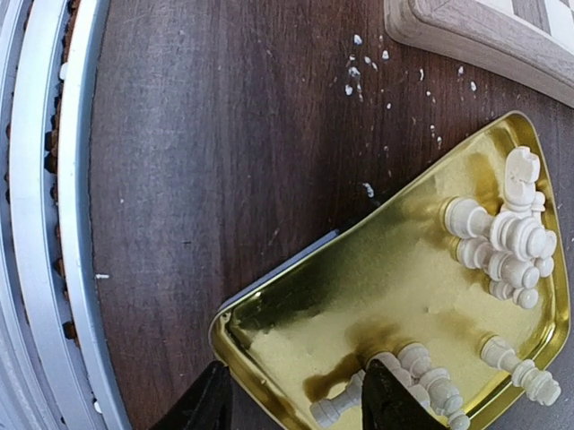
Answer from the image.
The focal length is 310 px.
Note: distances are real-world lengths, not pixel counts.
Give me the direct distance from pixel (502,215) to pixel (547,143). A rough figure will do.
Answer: 4 inches.
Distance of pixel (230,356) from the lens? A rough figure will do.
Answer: 5 inches.
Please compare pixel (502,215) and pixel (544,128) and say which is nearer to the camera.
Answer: Pixel (502,215).
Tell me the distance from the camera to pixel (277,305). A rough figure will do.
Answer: 5 inches.
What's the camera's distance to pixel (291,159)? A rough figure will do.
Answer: 4 inches.
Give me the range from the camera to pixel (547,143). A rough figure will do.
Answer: 5 inches.
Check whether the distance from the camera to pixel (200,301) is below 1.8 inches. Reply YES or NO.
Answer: NO.
